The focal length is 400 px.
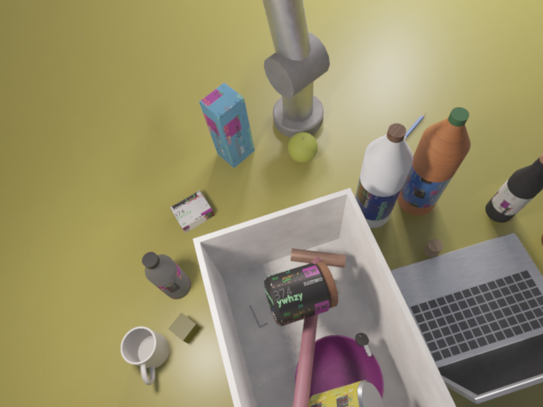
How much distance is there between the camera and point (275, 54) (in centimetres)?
88.5

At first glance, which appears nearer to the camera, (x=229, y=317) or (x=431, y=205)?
(x=229, y=317)

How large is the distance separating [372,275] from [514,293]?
0.34 meters

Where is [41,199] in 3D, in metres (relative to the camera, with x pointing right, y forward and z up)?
(-0.601, 1.041, 0.012)

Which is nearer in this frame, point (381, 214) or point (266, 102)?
point (381, 214)

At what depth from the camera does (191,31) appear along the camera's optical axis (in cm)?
129.1

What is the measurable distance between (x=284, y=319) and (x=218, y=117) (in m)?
0.44

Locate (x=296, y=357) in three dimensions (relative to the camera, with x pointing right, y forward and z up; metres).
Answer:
(0.050, 0.812, -0.314)

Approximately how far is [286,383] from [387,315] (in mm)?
246

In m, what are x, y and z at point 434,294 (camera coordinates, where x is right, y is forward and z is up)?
(0.343, 0.838, -0.192)

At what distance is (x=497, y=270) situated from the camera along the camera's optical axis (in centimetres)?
85.1

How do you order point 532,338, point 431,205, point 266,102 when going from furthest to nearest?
point 266,102, point 431,205, point 532,338

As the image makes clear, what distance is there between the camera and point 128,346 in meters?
0.80

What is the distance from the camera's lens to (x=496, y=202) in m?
0.88

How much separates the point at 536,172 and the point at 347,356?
0.50 m

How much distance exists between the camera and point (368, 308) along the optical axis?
845mm

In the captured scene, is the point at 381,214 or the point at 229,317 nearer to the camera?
the point at 229,317

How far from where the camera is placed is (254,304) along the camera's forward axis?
0.87 meters

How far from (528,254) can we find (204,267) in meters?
0.69

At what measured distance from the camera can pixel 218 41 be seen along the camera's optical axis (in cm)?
125.9

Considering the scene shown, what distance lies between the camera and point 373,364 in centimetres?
75.4

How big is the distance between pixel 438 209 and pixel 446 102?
12.93 inches

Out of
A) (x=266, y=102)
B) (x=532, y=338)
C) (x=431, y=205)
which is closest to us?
(x=532, y=338)
